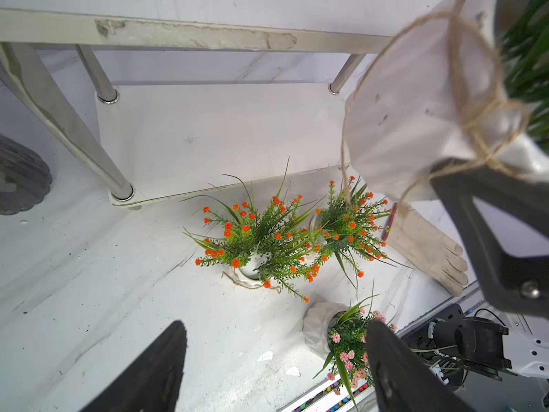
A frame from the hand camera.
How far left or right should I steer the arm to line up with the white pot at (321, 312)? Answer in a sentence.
The side offset from the fingertips to the white pot at (321, 312) works out to 7.1 centimeters right.
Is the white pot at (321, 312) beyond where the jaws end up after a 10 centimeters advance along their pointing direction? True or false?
true
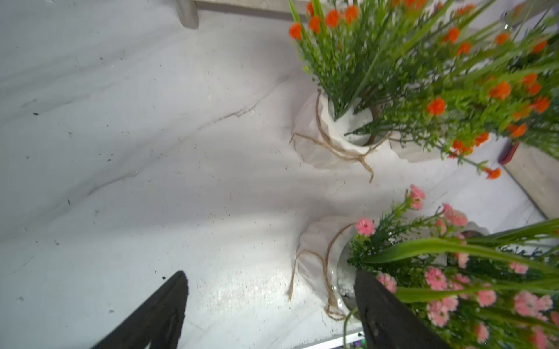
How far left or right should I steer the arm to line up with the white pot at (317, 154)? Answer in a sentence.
The side offset from the fingertips to the white pot at (317, 154) works out to 4.8 centimeters right.
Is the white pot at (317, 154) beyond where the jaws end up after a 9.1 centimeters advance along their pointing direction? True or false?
true
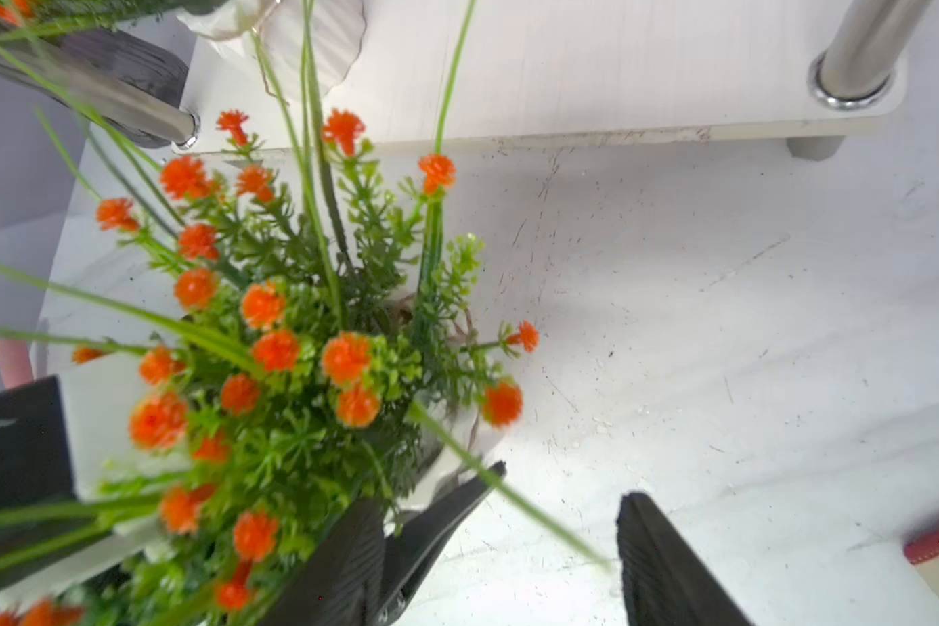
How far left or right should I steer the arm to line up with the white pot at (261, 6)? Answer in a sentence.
The side offset from the fingertips to the white pot at (261, 6) works out to 14.6 centimeters left.
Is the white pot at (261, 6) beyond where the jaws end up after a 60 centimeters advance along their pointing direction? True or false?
false
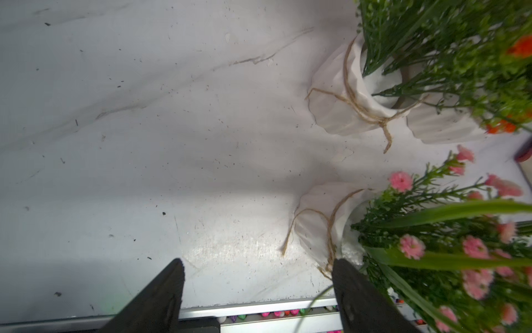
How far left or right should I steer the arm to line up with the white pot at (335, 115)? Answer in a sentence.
The side offset from the fingertips to the white pot at (335, 115) works out to 7.9 centimeters right.
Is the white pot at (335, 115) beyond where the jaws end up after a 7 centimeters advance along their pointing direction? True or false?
true
